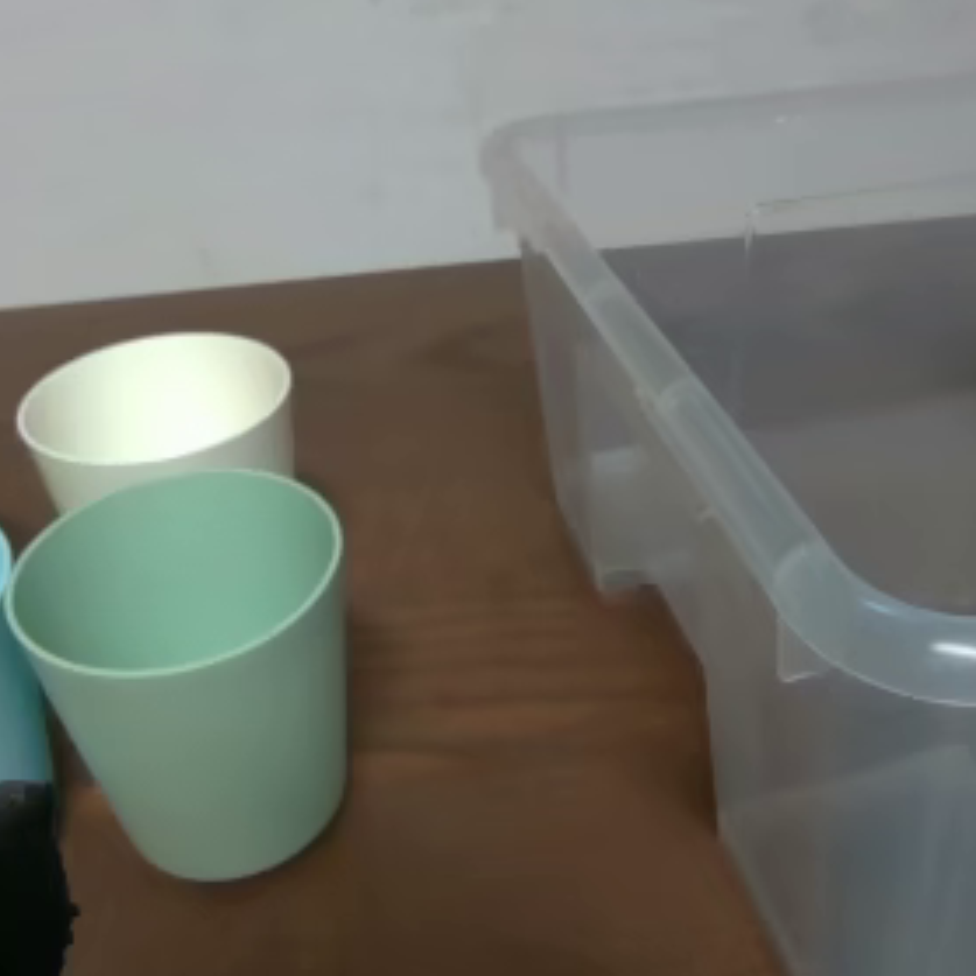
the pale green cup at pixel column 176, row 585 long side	10 cm
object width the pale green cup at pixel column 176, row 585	7 cm
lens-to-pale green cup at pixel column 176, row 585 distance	31 cm
